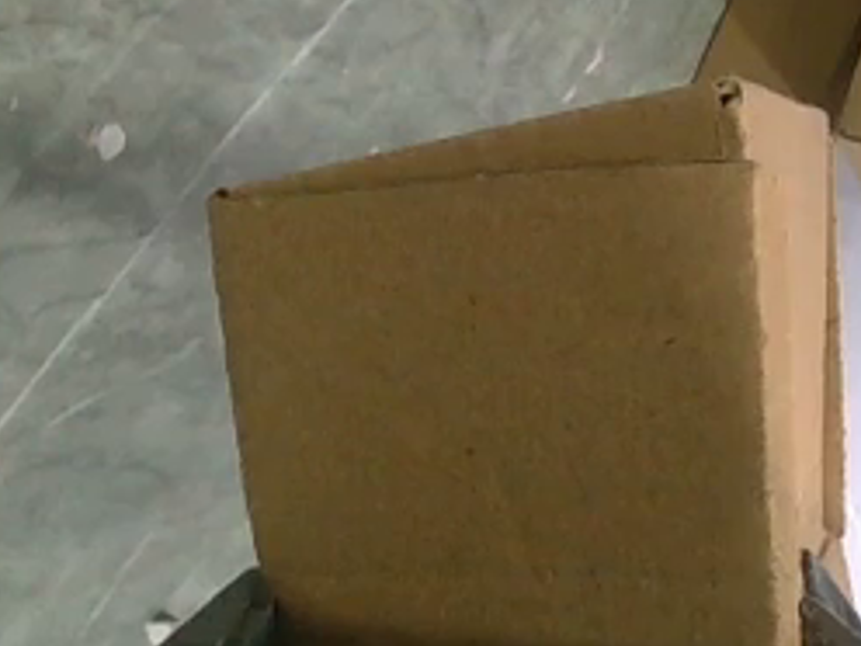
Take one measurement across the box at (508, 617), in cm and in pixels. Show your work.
Real span ≈ 5.0 cm
Edge pixels: (286, 626), (796, 607)
Span in pixels = √((796 − 286)² + (626 − 607)²) = 510 px
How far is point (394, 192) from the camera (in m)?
0.12
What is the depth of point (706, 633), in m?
0.12
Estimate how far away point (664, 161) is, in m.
0.11
